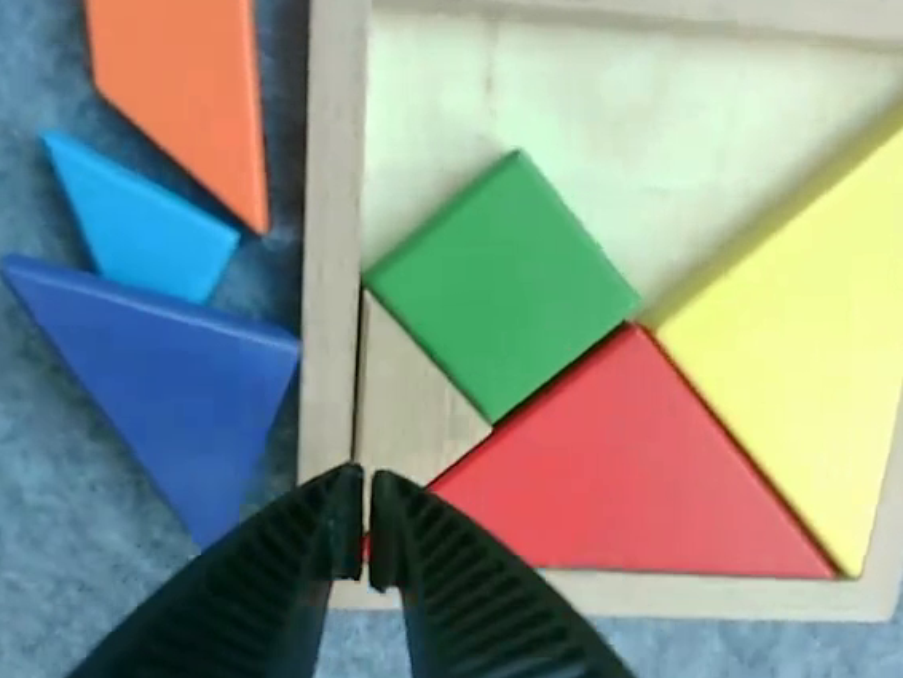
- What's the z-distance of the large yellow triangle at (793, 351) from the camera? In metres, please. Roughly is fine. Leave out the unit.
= 0.13
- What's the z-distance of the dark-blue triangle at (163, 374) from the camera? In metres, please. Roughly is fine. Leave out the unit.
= 0.12
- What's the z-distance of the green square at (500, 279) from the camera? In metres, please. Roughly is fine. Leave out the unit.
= 0.12
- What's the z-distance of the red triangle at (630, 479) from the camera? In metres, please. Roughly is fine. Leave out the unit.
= 0.13
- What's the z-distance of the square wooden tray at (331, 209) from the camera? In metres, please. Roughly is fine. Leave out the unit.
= 0.12
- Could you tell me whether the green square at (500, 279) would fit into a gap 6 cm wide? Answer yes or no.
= Yes.
